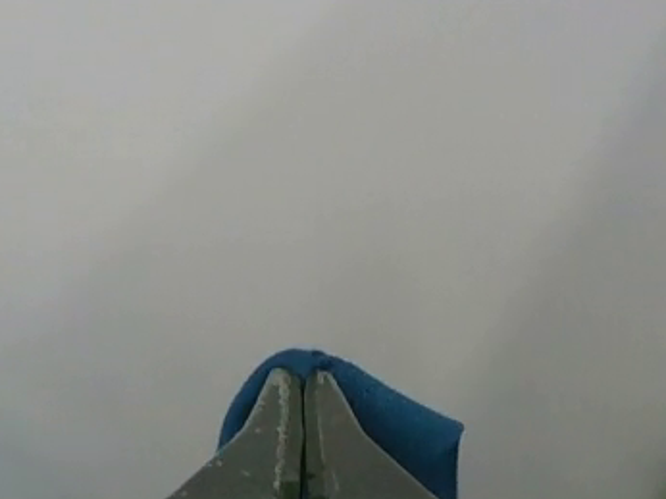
The camera sees point <126, 291> at a depth of 65cm.
The camera is separated from point <645, 345> by 67cm.
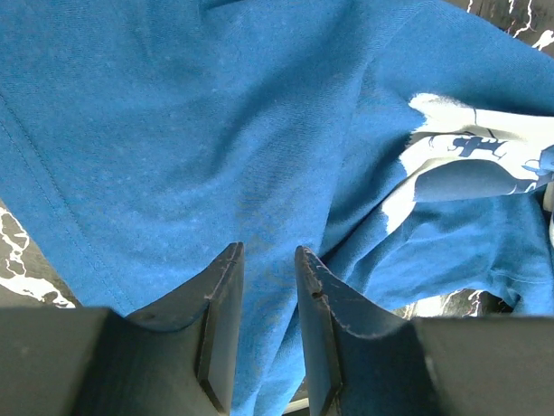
The camera sees point <258, 103> at a depth of 18cm.
The camera is separated from point <39, 203> by 18cm.
